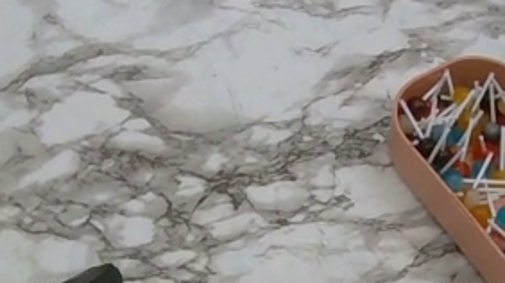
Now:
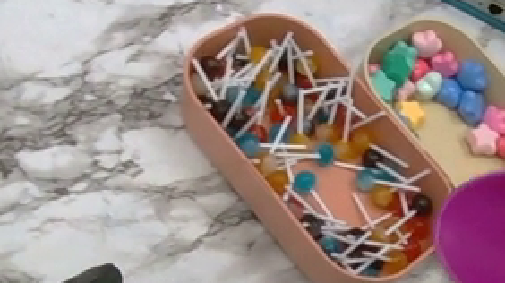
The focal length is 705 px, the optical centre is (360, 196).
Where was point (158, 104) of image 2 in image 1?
[368, 144]
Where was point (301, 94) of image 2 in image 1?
[503, 131]
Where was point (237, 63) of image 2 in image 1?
[441, 103]
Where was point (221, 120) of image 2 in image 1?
[427, 156]
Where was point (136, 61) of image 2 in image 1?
[349, 106]
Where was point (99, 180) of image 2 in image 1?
[315, 212]
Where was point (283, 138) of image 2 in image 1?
[486, 174]
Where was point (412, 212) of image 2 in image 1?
out of view
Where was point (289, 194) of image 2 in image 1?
[492, 227]
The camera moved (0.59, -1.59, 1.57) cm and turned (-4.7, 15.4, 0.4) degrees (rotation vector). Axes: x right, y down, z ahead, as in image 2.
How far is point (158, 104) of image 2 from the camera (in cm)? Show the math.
In image 1: (368, 144)
Lens distortion: small
With the camera's turn undone = (368, 144) rotated by (4.7, -15.4, -0.4) degrees = (173, 83)
Shift in y = 83 - 104 = -21 px
Pixels from centre = 83 - 196 = -113 px
Depth = (focal length * move down - pixels from centre * move ahead) / shift = (705 * (-1.59) - (-113) * 1.57) / (-21) = (-1120.95 - (-177.41)) / (-21) = -943.54 / (-21) = 44.9 cm
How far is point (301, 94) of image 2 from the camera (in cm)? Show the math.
In image 1: (503, 131)
Lens distortion: small
With the camera's turn undone = (503, 131) rotated by (4.7, -15.4, -0.4) degrees = (311, 73)
Shift in y = 73 - 94 = -21 px
Pixels from centre = 73 - 196 = -123 px
Depth = (focal length * move down - pixels from centre * move ahead) / shift = (705 * (-1.59) - (-123) * 1.57) / (-21) = (-1120.95 - (-193.11)) / (-21) = -927.84 / (-21) = 44.2 cm
